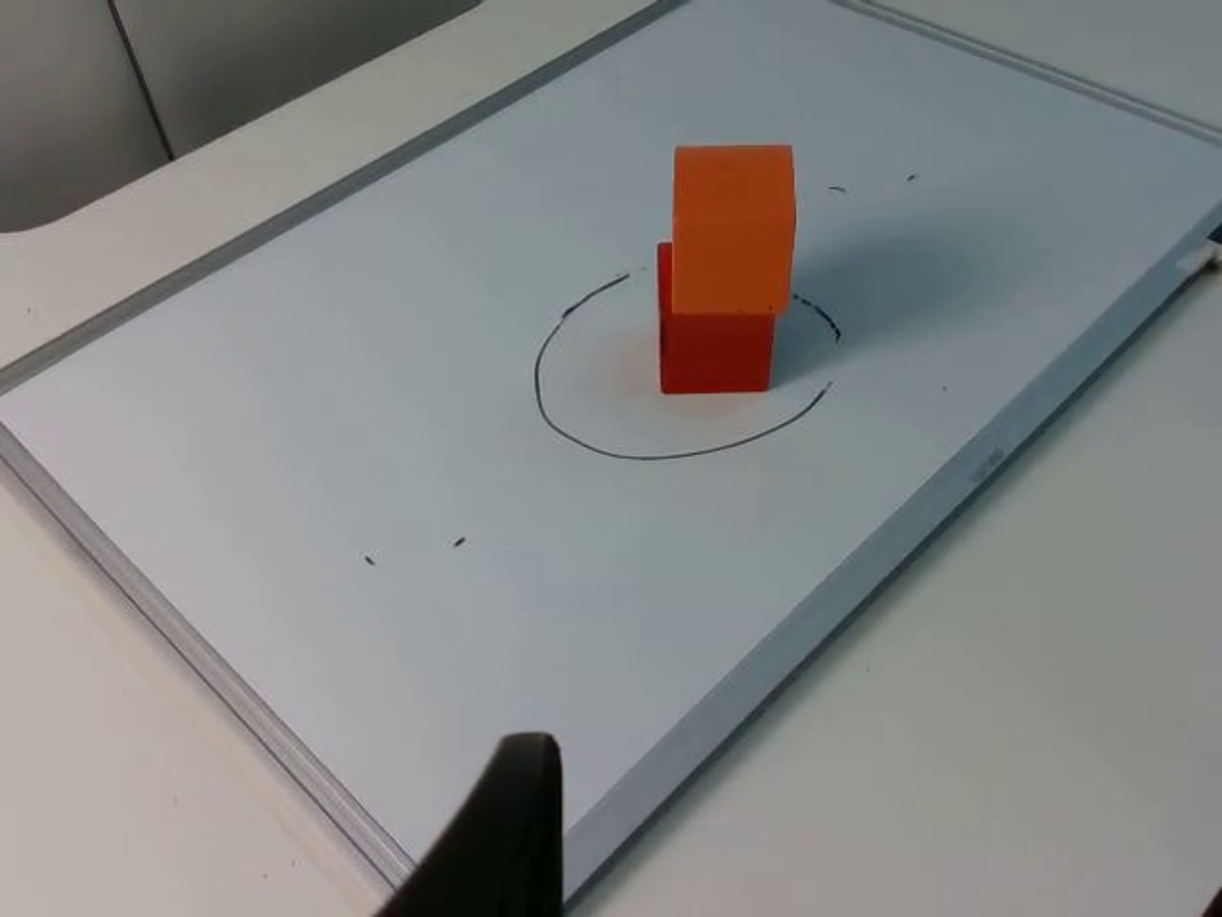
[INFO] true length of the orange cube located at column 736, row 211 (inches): 2.7
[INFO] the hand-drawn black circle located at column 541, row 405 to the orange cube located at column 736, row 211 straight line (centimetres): 13.1
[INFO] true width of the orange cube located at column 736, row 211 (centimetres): 4.7
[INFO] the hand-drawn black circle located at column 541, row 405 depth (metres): 0.533
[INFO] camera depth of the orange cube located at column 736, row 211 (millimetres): 461
